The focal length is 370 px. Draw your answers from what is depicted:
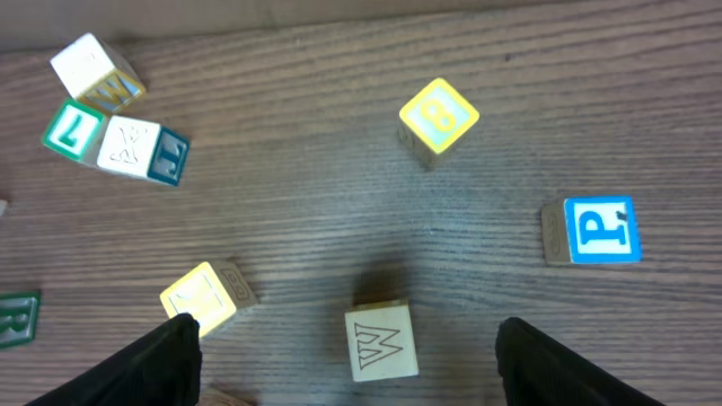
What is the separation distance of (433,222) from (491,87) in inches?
3.33

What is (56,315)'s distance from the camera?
0.705 feet

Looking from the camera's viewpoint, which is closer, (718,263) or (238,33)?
(718,263)

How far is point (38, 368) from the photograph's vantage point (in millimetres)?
211

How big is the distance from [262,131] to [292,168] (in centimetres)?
3.1

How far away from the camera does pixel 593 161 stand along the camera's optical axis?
0.638 feet

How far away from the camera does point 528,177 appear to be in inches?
7.76

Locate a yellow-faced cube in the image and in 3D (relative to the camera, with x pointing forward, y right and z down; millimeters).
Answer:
(203,296), at (174, -74, 45)

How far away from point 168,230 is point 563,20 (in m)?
0.26

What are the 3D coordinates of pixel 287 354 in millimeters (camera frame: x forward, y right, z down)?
(196, -38, 82)

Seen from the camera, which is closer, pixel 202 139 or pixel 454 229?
pixel 454 229

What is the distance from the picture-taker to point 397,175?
206 millimetres

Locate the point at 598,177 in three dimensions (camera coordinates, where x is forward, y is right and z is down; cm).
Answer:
(19.2, 12.7, -1.3)

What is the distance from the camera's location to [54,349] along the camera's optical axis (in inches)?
8.32

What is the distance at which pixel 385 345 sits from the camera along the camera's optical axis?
0.531ft

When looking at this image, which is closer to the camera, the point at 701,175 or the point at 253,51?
the point at 701,175

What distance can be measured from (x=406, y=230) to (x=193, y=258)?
12.3cm

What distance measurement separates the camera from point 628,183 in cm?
19.0
